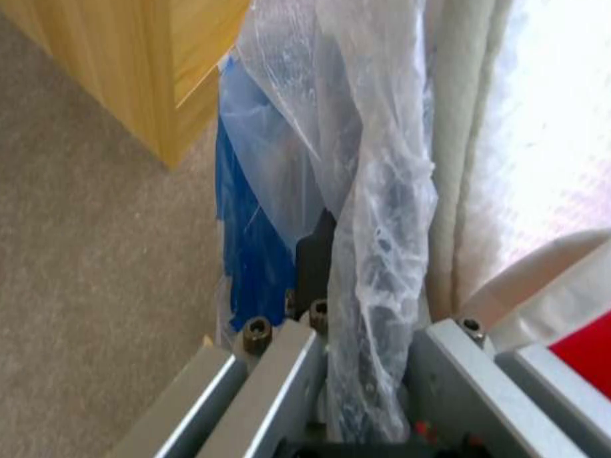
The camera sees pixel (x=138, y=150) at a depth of 0.48 m.
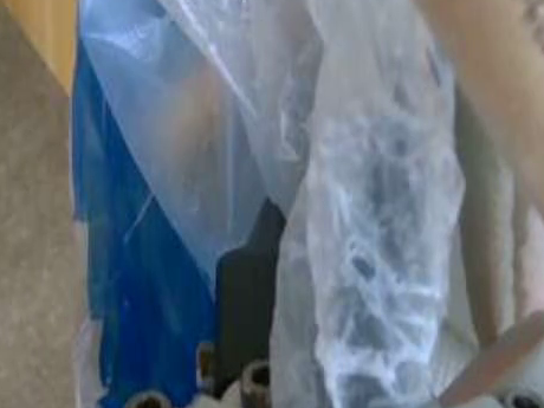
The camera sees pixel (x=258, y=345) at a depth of 0.12 m.
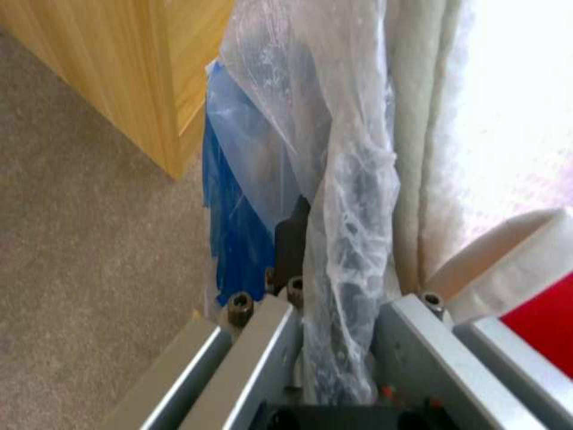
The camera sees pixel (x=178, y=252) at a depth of 0.46 m.
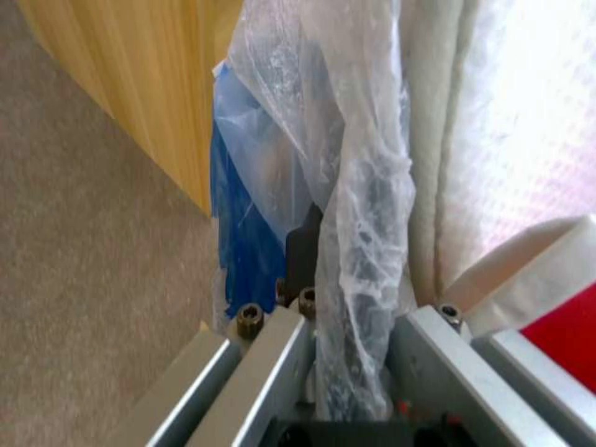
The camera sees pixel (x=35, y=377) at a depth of 0.37 m.
